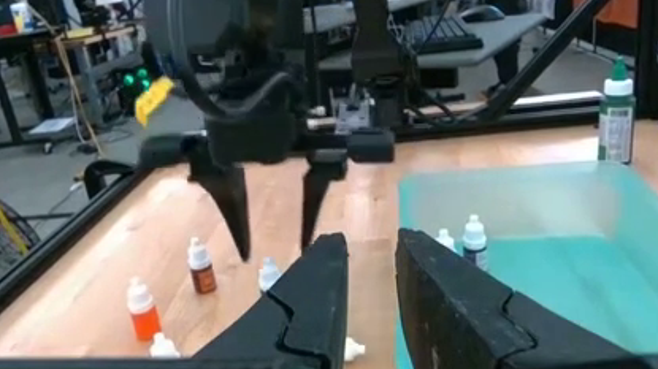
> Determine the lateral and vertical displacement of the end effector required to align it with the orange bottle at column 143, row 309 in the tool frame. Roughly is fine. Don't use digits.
Fourteen centimetres left, nineteen centimetres down
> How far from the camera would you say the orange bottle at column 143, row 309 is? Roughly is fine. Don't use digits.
Thirty-nine centimetres
